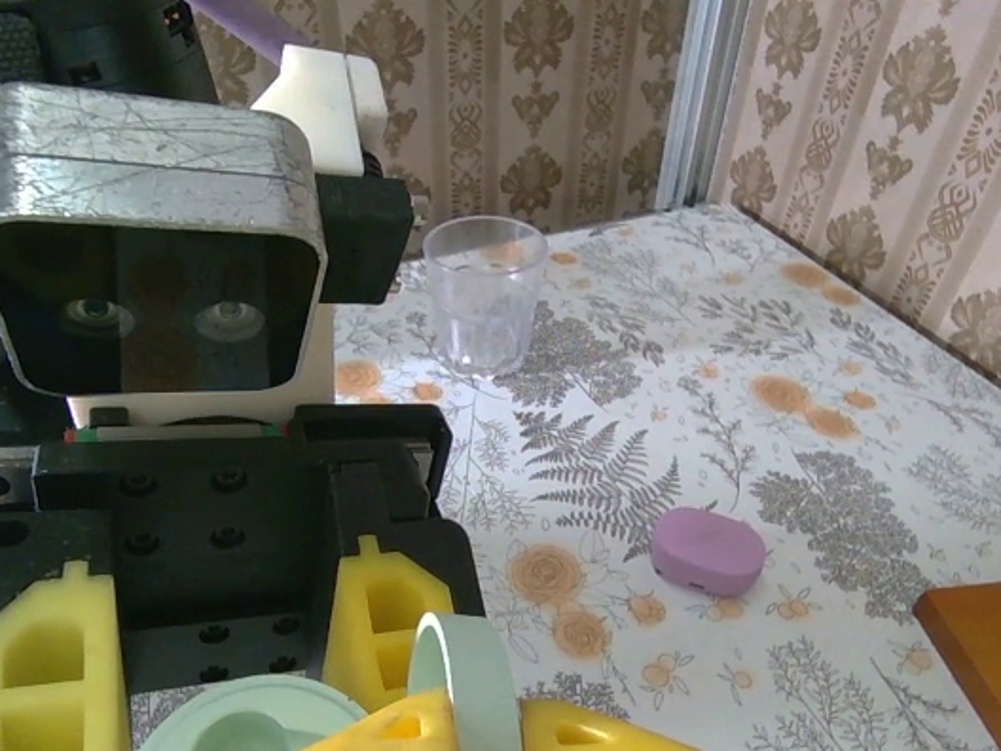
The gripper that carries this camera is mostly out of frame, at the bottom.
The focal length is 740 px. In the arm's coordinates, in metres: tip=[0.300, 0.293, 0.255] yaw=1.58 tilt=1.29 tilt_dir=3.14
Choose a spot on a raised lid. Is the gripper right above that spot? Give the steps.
Raised lid: at (478, 708)
Spot straight below the gripper: (496, 732)
Gap right in the picture ≈ -0.002 m
Gap up in the picture ≈ -0.004 m
Picture right, in the arm's axes = (cos(yaw), sin(yaw)) = (cos(1.58), sin(1.58)) = (-0.009, 1.000)
Picture up, in the arm's axes = (-sin(yaw), cos(yaw)) = (-1.000, -0.009)
Move = gap right · picture right + gap up · picture up = -0.002 · (-0.009, 1.000) + (-0.004) · (-1.000, -0.009) = (0.004, -0.002) m
New position = tip + move = (0.300, 0.293) + (0.004, -0.002) = (0.304, 0.291) m
Length of the move = √(0.004² + (-0.002)²) = 0.004 m
Lined up (within 0.02 m)? 0.004 < 0.02, so yes
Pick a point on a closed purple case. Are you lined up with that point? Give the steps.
Closed purple case: at (709, 552)
Spot straight below the gripper: (496, 732)
Gap right in the picture ≈ 0.125 m
Gap up in the picture ≈ 0.210 m
Picture right, in the arm's axes = (cos(yaw), sin(yaw)) = (cos(1.58), sin(1.58)) = (-0.009, 1.000)
Picture up, in the arm's axes = (-sin(yaw), cos(yaw)) = (-1.000, -0.009)
Move = gap right · picture right + gap up · picture up = 0.125 · (-0.009, 1.000) + 0.210 · (-1.000, -0.009) = (-0.211, 0.123) m
New position = tip + move = (0.300, 0.293) + (-0.211, 0.123) = (0.089, 0.416) m
Length of the move = √((-0.211)² + 0.123²) = 0.244 m
Lined up (within 0.02 m)? 0.244 ≥ 0.02, so no
